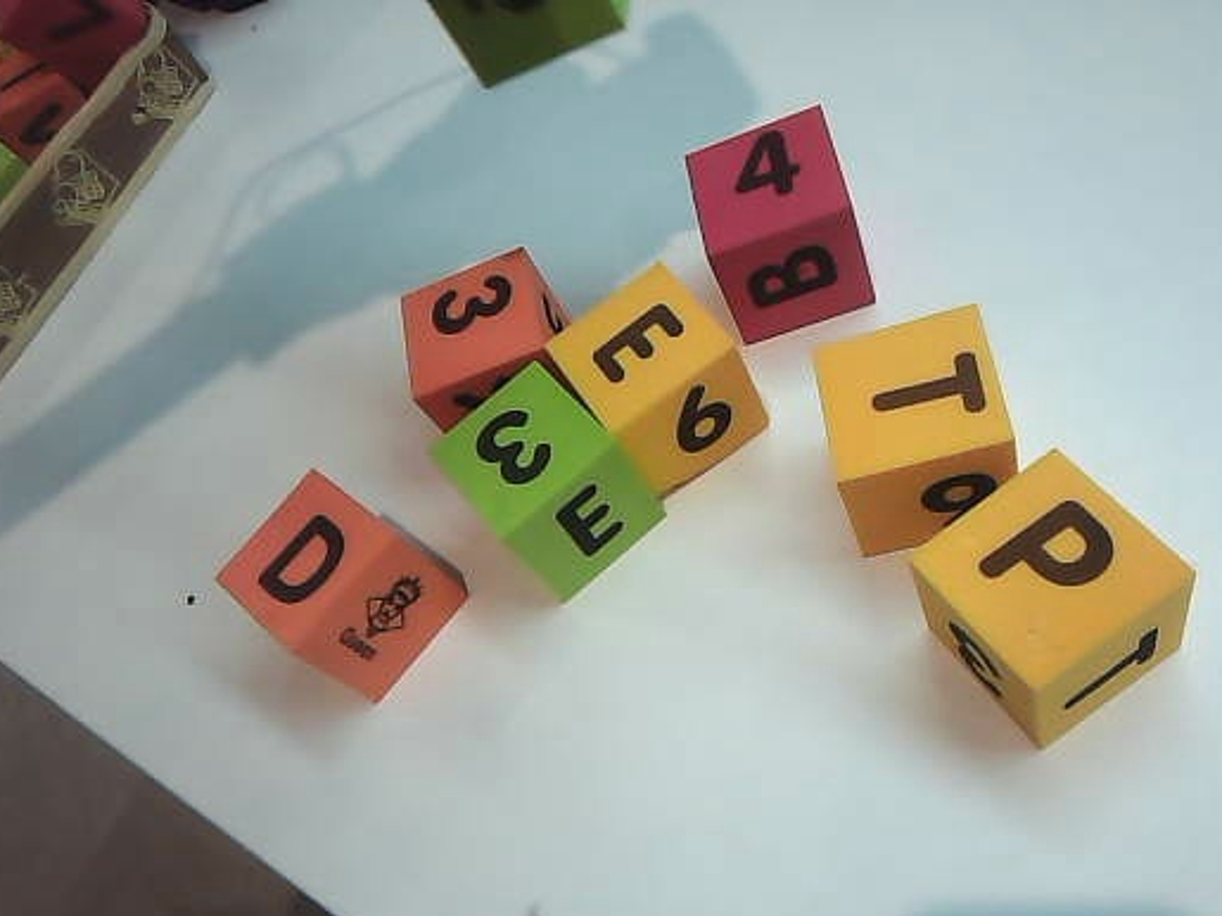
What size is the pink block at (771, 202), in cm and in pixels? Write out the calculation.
True size ≈ 6.8 cm
Endpoints: (748, 133), (810, 320)
Size in pixels = √((810 − 748)² + (320 − 133)²) = 197 px
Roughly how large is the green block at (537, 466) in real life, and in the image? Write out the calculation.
True size ≈ 6.9 cm
Endpoints: (484, 404), (616, 556)
Size in pixels = √((616 − 484)² + (556 − 404)²) = 201 px
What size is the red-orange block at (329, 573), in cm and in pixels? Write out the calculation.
True size ≈ 7.0 cm
Endpoints: (267, 520), (421, 651)
Size in pixels = √((421 − 267)² + (651 − 520)²) = 202 px
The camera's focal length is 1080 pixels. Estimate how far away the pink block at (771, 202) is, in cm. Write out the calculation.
Depth = focal length × true size / size in pixels = 1080 × 6.8 / 197 = 37.3 cm
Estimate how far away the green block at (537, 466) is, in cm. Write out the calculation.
Depth = focal length × true size / size in pixels = 1080 × 6.9 / 201 = 37.1 cm
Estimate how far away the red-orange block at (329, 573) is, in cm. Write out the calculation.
Depth = focal length × true size / size in pixels = 1080 × 7.0 / 202 = 37.4 cm
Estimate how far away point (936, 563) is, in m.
0.290
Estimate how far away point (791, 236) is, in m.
0.361
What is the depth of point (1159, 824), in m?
0.290
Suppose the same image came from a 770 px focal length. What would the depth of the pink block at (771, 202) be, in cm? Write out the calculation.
Depth = focal length × true size / size in pixels = 770 × 6.8 / 197 = 26.6 cm
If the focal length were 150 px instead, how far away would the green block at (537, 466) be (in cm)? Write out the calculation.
Depth = focal length × true size / size in pixels = 150 × 6.9 / 201 = 5.1 cm
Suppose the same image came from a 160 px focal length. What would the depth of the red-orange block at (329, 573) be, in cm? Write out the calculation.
Depth = focal length × true size / size in pixels = 160 × 7.0 / 202 = 5.5 cm
